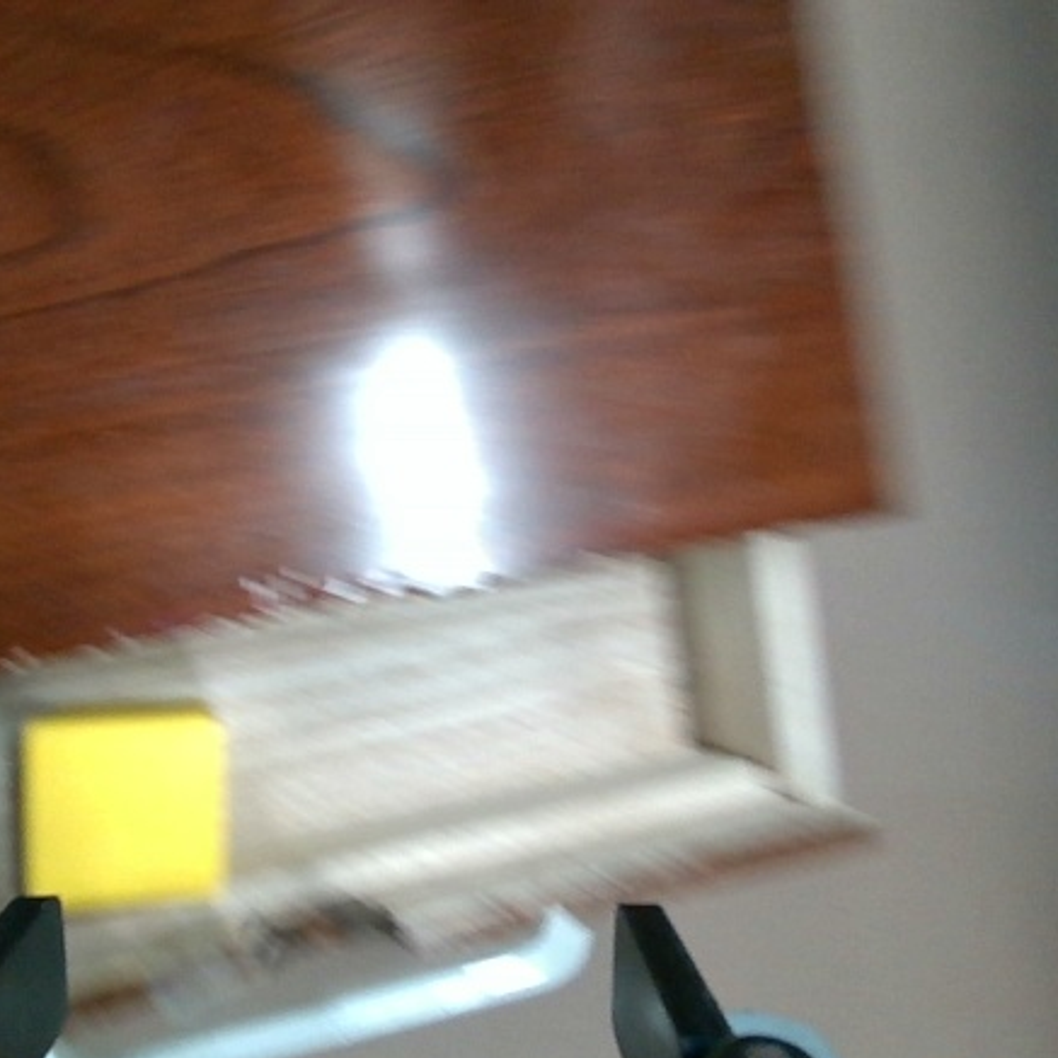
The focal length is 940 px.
Prompt: In the camera image, is it false that the handle seen at <357, 1001> isn't on the block seen at <124, 805>'s right?
Response: yes

Prompt: Which side of the handle seen at <357, 1001>, right or left as the camera sees it, would you poke so that it slides closer to the block seen at <124, 805>?
Response: right

Prompt: With y growing downward, would a filter keeping objects whose y is smaller than the y of the block seen at <124, 805> keep the handle seen at <357, 1001>?
Response: no

